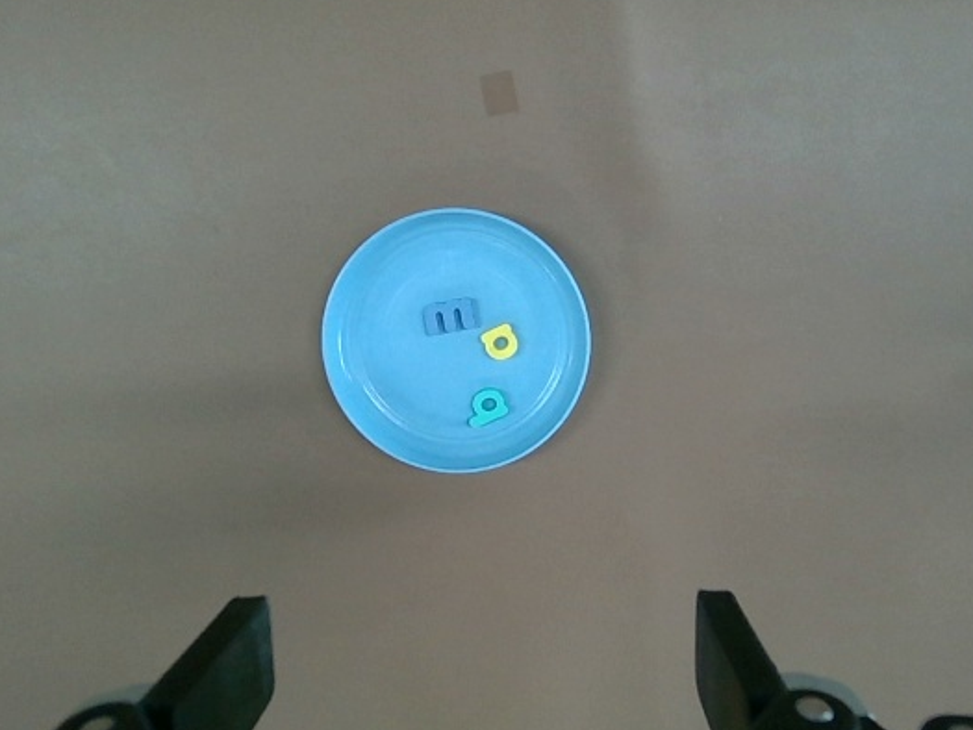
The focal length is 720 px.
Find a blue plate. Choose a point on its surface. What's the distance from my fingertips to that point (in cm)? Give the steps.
Where the fingertips would meet: at (487, 607), depth: about 16.4 cm
Blue plate: at (458, 336), depth: about 54.9 cm
Ahead = object depth - fingertip depth = 54.9 - 16.4 = 38.5 cm
Right of the fingertips: about -4.6 cm
Down from the fingertips: about -6.2 cm
Straight-line distance = sqrt(ahead^2 + right^2 + down^2) = sqrt(38.5^2 + (-4.6)^2 + (-6.2)^2) = 39.3 cm
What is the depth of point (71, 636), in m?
0.587
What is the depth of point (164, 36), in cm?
52.0
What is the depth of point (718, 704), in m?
0.128
